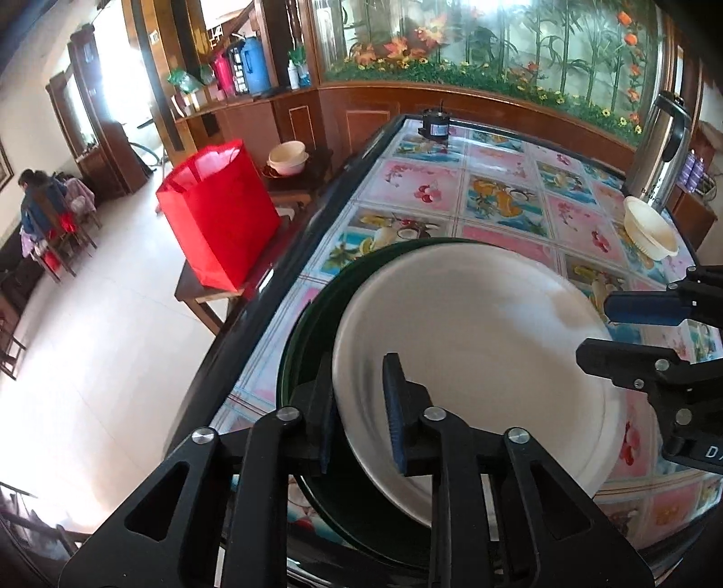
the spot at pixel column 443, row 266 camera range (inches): 6
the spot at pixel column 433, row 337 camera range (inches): 6
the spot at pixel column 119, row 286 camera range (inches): 56
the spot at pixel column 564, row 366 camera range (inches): 5
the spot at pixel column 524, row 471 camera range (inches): 2
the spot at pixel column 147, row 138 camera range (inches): 96
